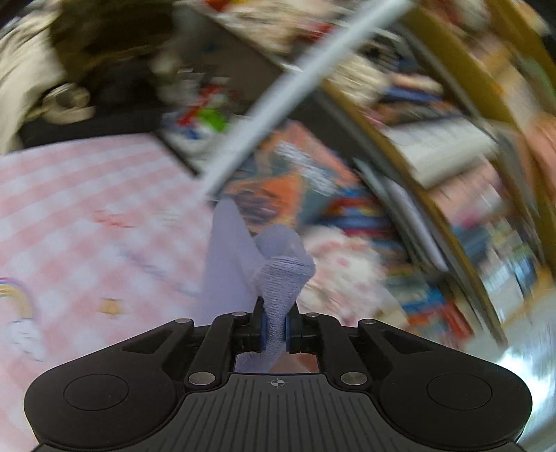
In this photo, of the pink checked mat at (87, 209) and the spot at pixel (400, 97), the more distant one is the spot at pixel (400, 97).
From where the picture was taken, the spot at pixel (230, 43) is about 25 inches away.
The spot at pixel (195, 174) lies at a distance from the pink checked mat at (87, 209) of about 12 inches.
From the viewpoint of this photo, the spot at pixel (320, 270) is 19 inches away.
